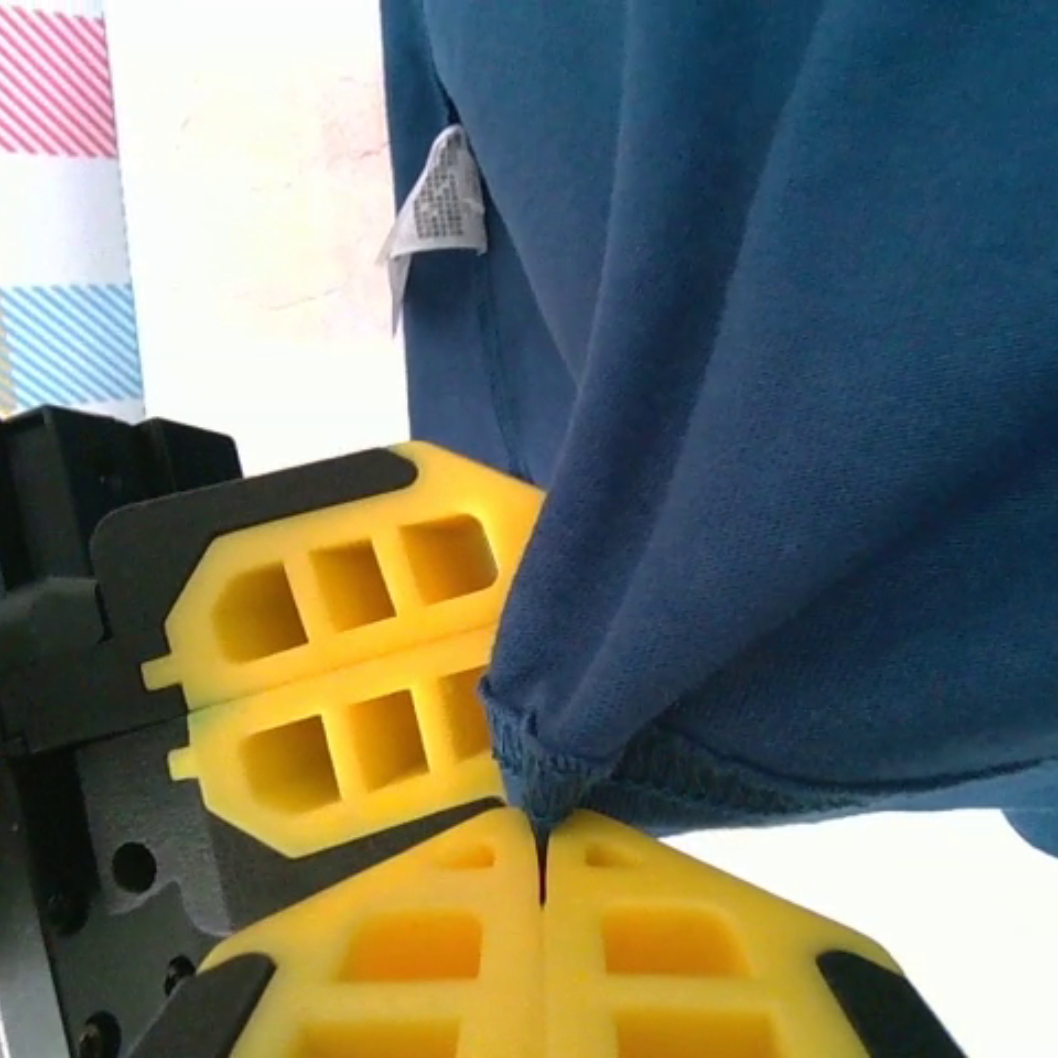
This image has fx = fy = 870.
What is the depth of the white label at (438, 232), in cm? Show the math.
Actual span ≈ 2.7 cm
Edges: (397, 212), (482, 255)
Span in the image = √((482 − 397)² + (255 − 212)²) = 95 px
Distance = focal length × actual span ÷ span in the image = 870 × 2.7 ÷ 95 = 24.7 cm
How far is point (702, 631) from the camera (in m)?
0.10
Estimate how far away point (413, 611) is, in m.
0.11
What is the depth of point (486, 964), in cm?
6.2
